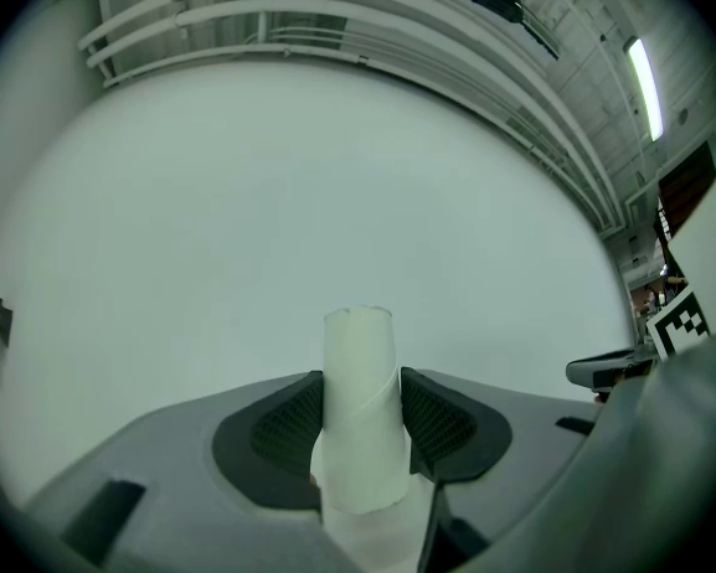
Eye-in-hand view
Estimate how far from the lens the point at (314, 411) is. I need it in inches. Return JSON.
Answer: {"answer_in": 3.8}
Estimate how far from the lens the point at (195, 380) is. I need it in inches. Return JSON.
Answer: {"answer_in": 6.9}
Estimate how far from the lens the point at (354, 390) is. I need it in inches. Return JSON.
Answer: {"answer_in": 3.9}
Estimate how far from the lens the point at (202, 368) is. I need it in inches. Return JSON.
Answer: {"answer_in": 7.2}
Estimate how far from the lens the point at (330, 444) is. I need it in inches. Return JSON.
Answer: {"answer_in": 3.7}
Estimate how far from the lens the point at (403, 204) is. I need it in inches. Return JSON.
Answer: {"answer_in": 14.0}
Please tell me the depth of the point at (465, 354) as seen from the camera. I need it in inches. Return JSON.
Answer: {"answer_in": 11.0}
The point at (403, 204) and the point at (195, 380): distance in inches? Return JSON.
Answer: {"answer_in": 17.7}
